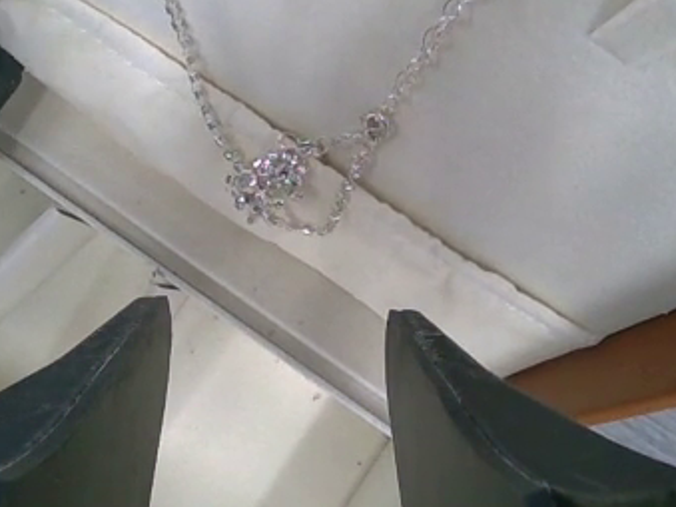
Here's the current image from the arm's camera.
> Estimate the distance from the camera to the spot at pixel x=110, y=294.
10.1 in.
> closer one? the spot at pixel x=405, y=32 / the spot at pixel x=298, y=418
The spot at pixel x=405, y=32.
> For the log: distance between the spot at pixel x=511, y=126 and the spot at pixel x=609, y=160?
0.7 in.
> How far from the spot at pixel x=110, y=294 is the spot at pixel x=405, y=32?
6.3 in.
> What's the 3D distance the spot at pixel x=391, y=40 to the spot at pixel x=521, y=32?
1.0 in.
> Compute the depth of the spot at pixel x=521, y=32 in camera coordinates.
4.6 in.
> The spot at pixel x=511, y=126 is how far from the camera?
5.3 in.
